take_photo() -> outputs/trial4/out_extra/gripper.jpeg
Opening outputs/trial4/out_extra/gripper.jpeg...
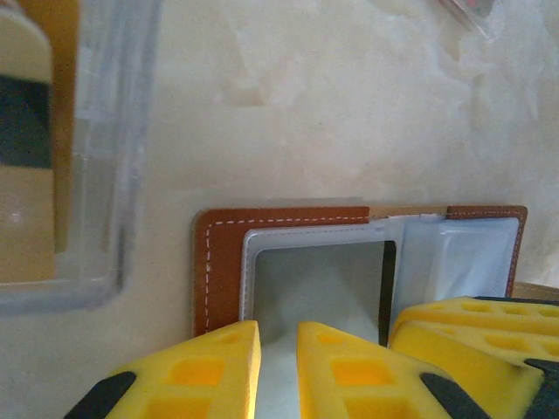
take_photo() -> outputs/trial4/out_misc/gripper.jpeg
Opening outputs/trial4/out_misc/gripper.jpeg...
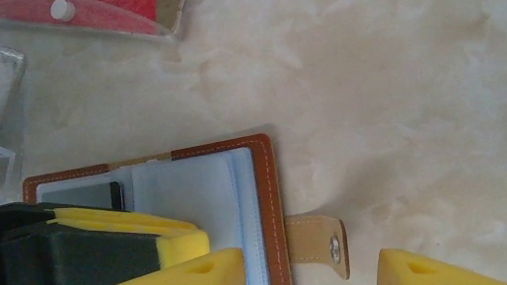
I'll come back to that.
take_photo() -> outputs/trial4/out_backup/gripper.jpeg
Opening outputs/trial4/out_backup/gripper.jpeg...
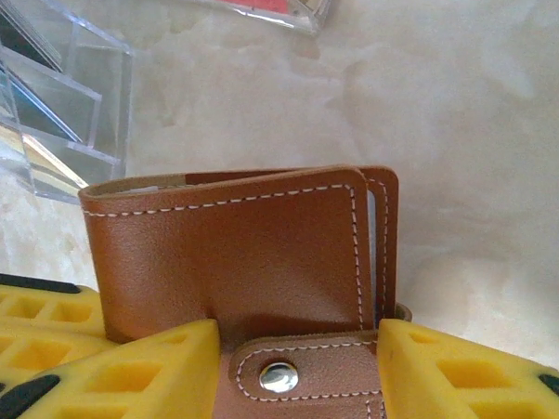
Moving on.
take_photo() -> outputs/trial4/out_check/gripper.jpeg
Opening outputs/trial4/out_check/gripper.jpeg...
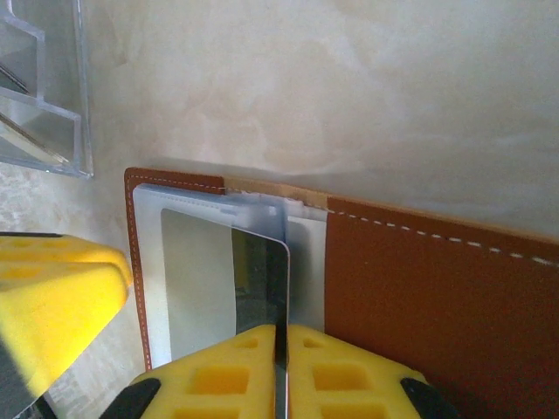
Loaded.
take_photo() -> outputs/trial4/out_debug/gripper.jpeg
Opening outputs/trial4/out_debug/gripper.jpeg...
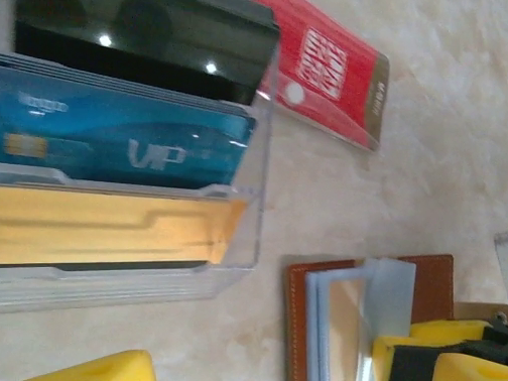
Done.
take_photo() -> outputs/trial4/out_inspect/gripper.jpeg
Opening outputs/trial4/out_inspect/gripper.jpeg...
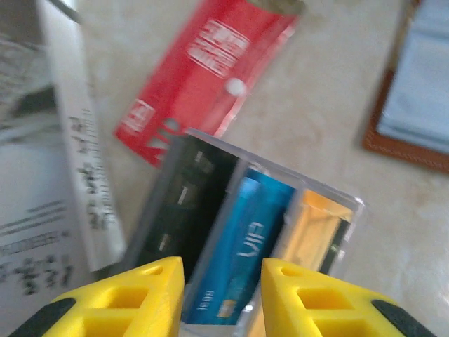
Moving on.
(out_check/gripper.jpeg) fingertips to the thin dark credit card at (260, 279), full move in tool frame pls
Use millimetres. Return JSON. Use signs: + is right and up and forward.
{"right_mm": -6, "up_mm": 15, "forward_mm": 8}

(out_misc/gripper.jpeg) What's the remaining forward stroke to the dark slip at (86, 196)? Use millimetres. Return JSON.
{"estimate_mm": 104}

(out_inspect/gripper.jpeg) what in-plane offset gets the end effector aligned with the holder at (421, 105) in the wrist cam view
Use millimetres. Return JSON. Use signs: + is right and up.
{"right_mm": 125, "up_mm": 33}

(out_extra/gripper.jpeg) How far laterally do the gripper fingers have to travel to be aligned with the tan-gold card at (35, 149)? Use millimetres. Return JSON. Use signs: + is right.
{"right_mm": -46}

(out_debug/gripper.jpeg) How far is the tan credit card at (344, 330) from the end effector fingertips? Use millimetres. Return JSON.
{"estimate_mm": 160}

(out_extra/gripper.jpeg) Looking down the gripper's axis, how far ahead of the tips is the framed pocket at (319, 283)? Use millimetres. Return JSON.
{"estimate_mm": 15}

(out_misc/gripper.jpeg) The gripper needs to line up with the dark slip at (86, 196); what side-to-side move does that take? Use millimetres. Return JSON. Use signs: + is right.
{"right_mm": -123}

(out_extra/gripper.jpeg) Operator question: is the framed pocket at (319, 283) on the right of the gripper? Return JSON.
{"estimate": true}

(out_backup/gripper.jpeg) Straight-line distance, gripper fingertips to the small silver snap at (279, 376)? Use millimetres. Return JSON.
{"estimate_mm": 10}

